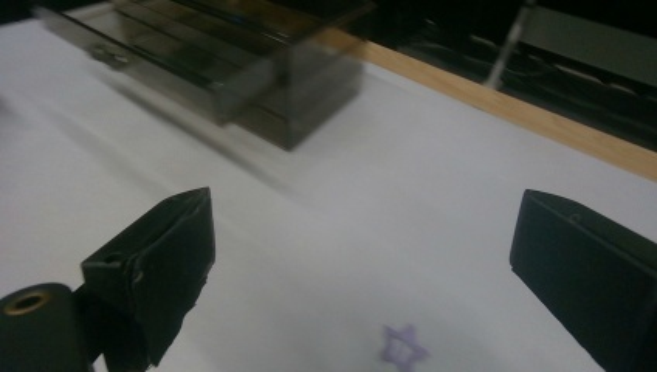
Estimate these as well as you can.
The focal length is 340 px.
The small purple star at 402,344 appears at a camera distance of 21 cm.
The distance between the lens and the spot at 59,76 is 37 cm.
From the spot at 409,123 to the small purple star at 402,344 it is 23 cm.
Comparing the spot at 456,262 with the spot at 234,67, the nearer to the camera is the spot at 456,262.
